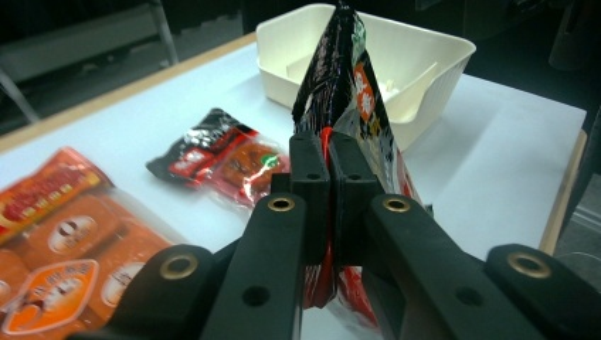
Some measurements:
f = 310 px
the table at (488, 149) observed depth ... 35.3 centimeters
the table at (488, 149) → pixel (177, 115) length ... 38.9 centimeters
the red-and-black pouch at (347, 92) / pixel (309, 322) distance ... 16.7 centimeters
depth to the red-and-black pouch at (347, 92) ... 14.2 centimeters
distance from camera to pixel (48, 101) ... 167.1 centimeters
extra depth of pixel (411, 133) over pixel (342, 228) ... 23.6 centimeters
